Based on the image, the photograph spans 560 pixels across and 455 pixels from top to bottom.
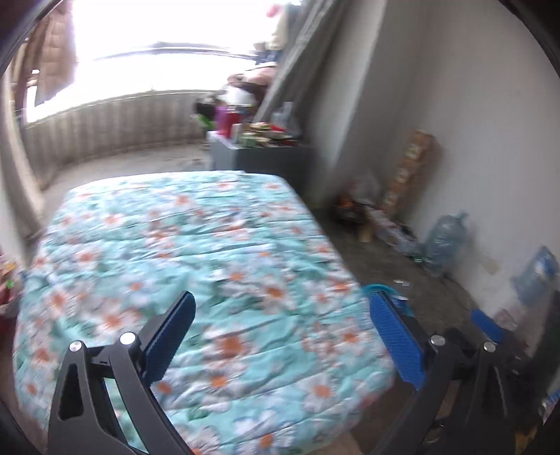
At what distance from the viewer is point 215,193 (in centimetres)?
46.6

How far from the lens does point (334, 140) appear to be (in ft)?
4.235

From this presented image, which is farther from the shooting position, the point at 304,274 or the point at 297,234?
the point at 297,234

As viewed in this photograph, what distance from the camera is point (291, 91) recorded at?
1.224m

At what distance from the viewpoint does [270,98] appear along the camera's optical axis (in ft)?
3.954

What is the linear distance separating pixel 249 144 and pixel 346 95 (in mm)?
716

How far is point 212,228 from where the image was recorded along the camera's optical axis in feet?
1.260

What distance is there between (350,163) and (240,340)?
1445 mm

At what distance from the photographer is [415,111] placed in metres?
1.229

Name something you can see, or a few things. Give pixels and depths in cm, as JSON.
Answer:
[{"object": "floral quilt", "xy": [195, 265], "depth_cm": 31.1}]

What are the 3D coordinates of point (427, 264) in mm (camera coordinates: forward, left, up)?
(1253, -1042, -200)

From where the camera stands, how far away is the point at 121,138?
155.9 centimetres

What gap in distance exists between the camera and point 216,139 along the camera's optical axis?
43.61 inches

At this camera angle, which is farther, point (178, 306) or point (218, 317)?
point (218, 317)

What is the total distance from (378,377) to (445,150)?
1636 mm

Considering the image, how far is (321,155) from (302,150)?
21.9cm

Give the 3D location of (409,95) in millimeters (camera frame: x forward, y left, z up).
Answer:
(1216, -1032, 1122)
